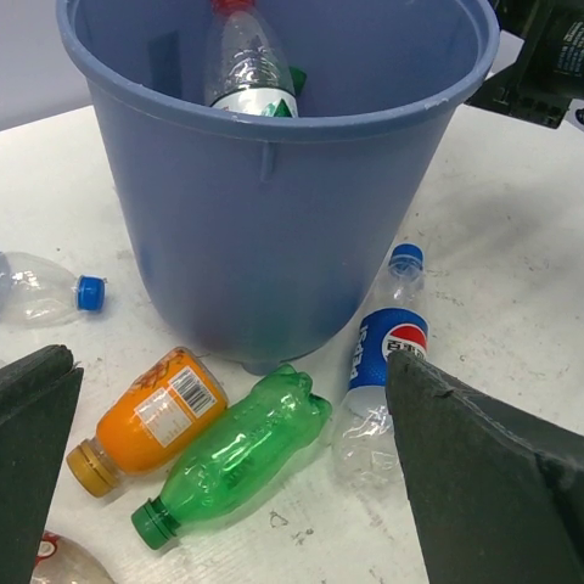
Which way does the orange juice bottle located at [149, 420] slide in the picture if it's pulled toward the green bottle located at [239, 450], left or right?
right
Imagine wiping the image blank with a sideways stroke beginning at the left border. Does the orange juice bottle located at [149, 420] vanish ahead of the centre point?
yes
